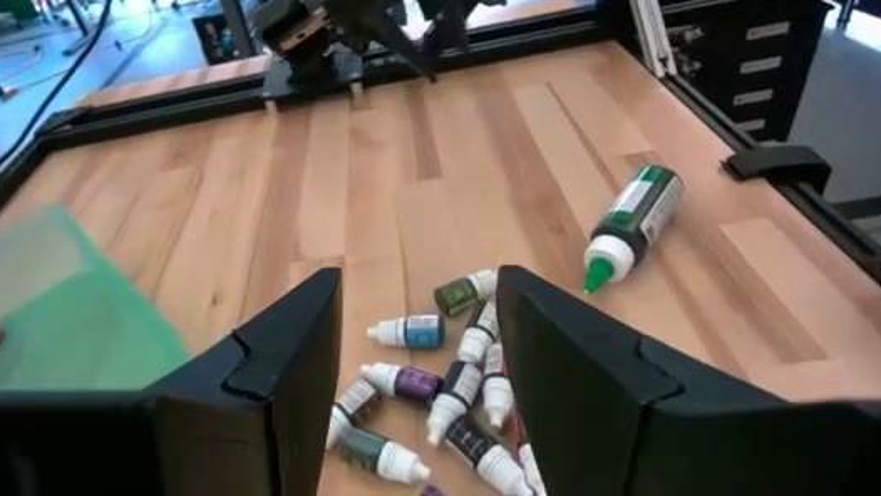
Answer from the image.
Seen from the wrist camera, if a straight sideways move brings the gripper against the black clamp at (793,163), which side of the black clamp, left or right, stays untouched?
right
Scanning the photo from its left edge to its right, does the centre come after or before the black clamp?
before
